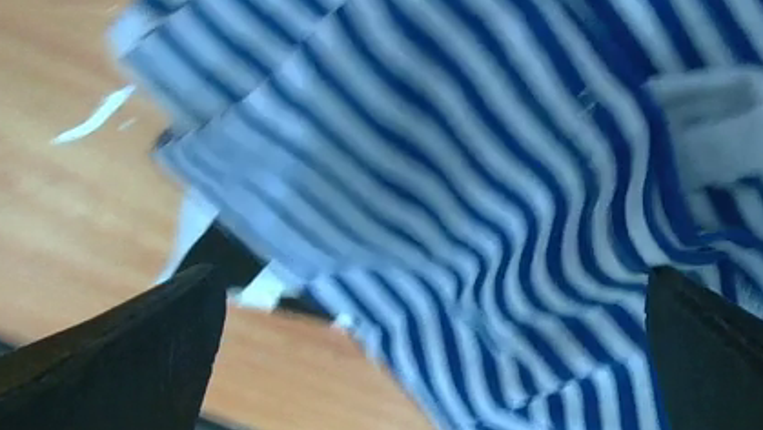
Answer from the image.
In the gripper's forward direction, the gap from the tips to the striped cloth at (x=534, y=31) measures 2.6 cm.
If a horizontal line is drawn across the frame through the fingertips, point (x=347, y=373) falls below it.
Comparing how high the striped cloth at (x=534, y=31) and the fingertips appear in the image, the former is higher.
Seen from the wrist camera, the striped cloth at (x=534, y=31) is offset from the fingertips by 2.0 cm to the right.
